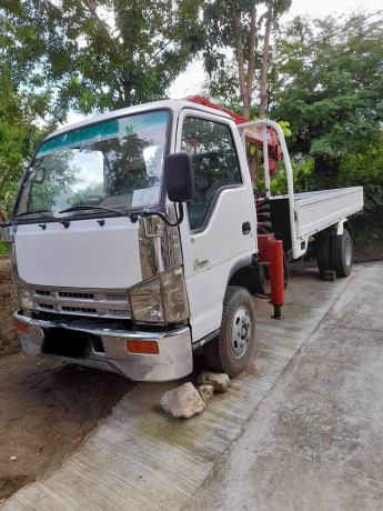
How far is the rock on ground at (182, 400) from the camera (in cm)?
260.9
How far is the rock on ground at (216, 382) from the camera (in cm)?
287.3
